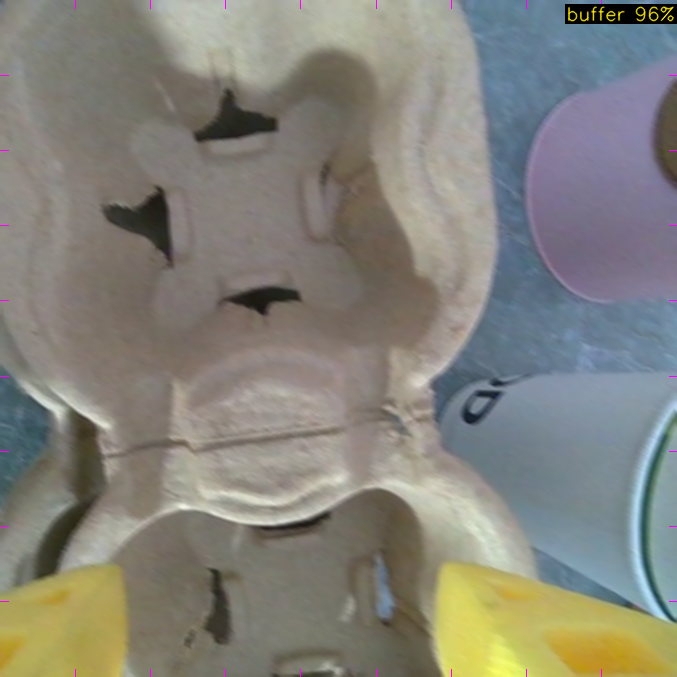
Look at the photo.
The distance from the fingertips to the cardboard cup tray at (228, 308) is 84 millimeters.
